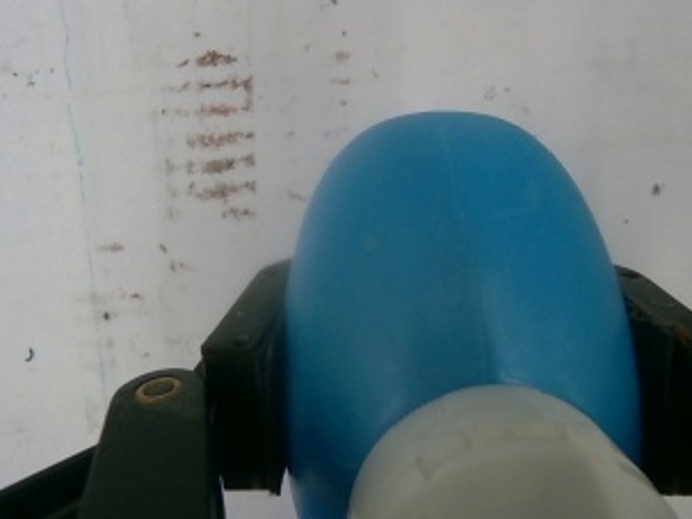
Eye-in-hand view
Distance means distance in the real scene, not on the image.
What's the distance between the point at (87, 88) and the point at (69, 348)?
12cm

Give the depth of the point at (373, 293) relative to the camera.
8cm

Depth reading at the point at (140, 56)?
22cm

How far off is the point at (672, 456) from whoever took this picture?
7cm

Which one is closer to the lens, the point at (87, 88) or the point at (389, 280), in this image?
the point at (389, 280)

Camera distance of the point at (69, 348)?
24cm

